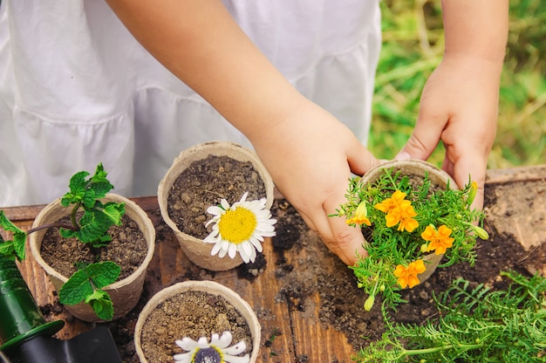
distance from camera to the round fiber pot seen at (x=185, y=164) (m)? 0.651m
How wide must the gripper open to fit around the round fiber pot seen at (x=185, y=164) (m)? 0.083m
